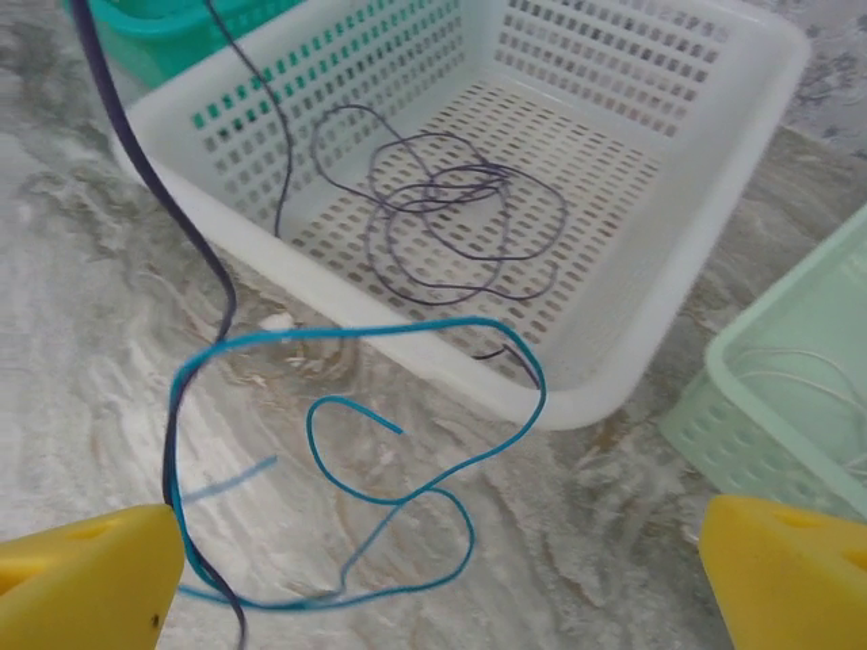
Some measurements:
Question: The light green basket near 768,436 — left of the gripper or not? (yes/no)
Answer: no

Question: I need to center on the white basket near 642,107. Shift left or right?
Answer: right

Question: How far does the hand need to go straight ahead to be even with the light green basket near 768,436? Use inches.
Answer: 3.9 in

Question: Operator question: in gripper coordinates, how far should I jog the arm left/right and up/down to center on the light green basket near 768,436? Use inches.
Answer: 5.2 in right; 2.2 in down

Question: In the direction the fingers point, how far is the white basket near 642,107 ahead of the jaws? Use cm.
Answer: 36.9 cm

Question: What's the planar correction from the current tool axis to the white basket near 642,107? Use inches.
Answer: 6.3 in right; 2.0 in up

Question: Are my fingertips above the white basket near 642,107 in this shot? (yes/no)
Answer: no

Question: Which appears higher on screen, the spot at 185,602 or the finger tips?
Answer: the finger tips

